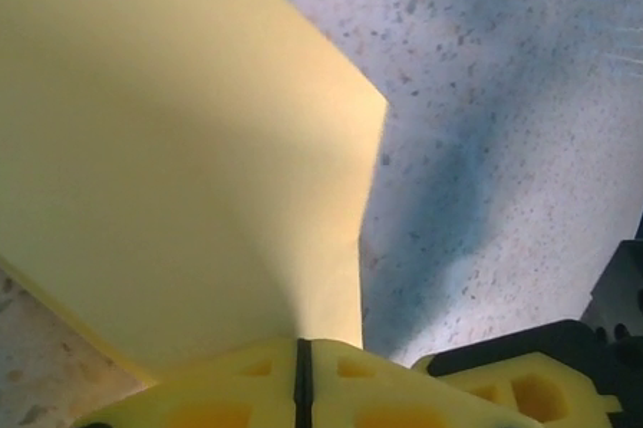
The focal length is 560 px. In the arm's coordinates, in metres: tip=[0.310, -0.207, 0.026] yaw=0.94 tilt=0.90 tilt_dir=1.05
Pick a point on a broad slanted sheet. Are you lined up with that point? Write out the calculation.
Broad slanted sheet: at (98, 78)
Going straight down, the gripper lands at: (229, 322)
Offset right in the picture ≈ -0.023 m
Offset up in the picture ≈ 0.051 m
Picture right, in the arm's axes = (cos(yaw), sin(yaw)) = (cos(0.94), sin(0.94)) = (0.590, 0.808)
Picture up, in the arm's axes = (-sin(yaw), cos(yaw)) = (-0.808, 0.590)
Move = offset right × picture right + offset up × picture up = -0.023 × (0.590, 0.808) + 0.051 × (-0.808, 0.590) = (-0.055, 0.012) m
Target = tip + move = (0.310, -0.207) + (-0.055, 0.012) = (0.255, -0.195) m
Length of the move = √((-0.055)² + 0.012²) = 0.056 m
Lined up (within 0.02 m)? 0.056 ≥ 0.02, so no
